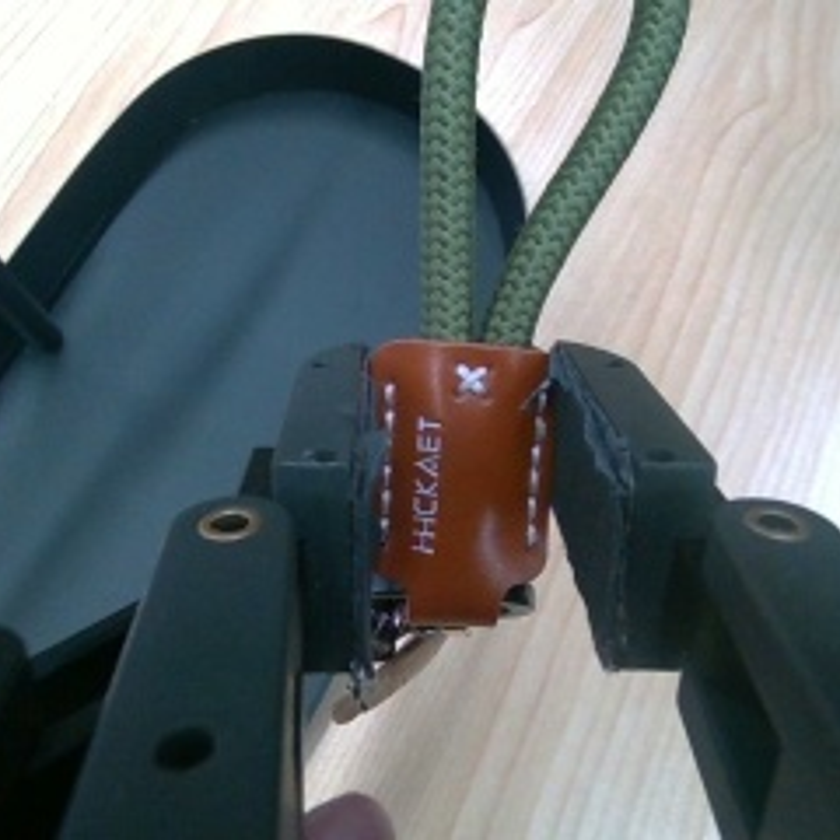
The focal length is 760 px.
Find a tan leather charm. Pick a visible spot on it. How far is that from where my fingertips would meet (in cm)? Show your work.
Where the fingertips would meet: pixel (446, 387), depth ≈ 10.8 cm
Tan leather charm: pixel (460, 393), depth ≈ 9.8 cm
Ahead = object depth - fingertip depth = 9.8 - 10.8 = -1.0 cm
Right of the fingertips ≈ 0.1 cm
Down from the fingertips ≈ 0.1 cm
Straight-line distance = sqrt(ahead^2 + right^2 + down^2) = sqrt((-1.0)^2 + 0.1^2 + 0.1^2) = 1.0 cm
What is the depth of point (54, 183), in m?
0.284
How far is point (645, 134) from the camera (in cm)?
31.1
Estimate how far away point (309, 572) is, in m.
0.082
